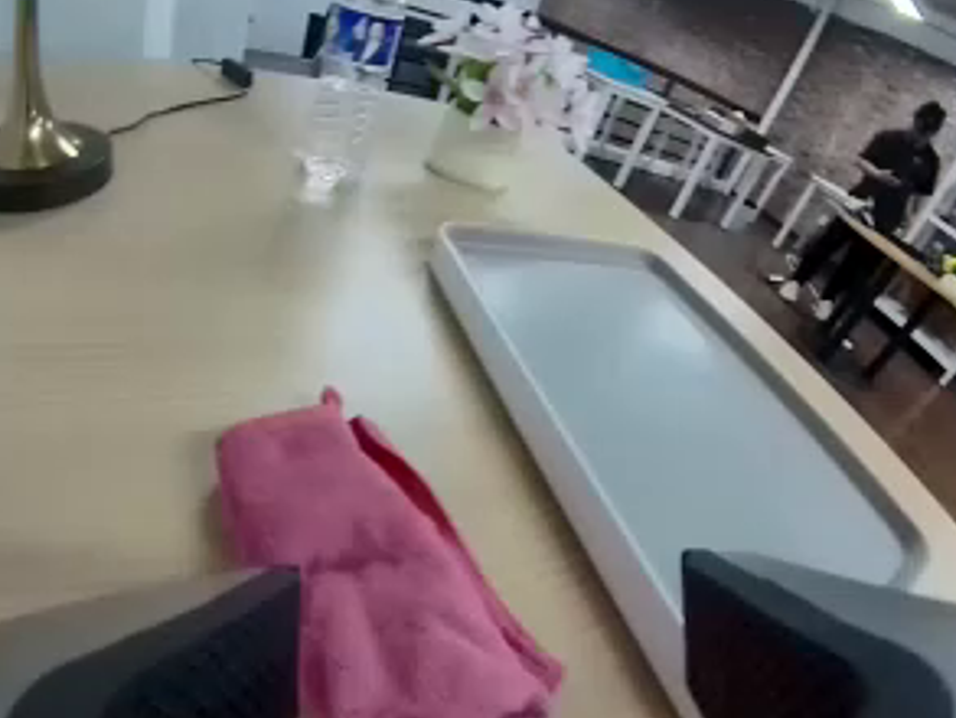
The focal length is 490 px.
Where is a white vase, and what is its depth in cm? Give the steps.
Location: (478, 158)
Edges: (436, 139), (513, 165)
Apparent size = √((513 - 436)² + (165 - 139)²) = 81 px
Real size ≈ 9.4 cm
Distance = focal length × real size / apparent size = 490 × 9.4 / 81 = 56.9 cm
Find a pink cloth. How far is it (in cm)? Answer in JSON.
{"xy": [422, 680], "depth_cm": 13.2}
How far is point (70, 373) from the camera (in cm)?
20.3
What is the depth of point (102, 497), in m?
0.168
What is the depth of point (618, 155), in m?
4.184
